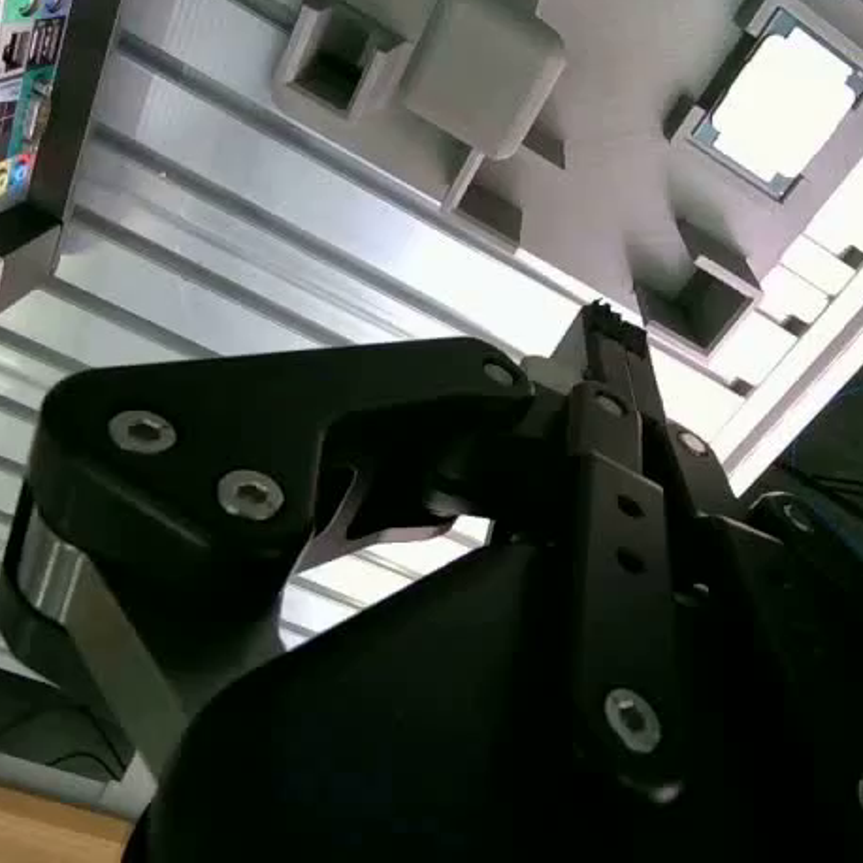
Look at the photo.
The cpu at x=788, y=100 — how wide is it in reality?
Answer:
4.4 cm
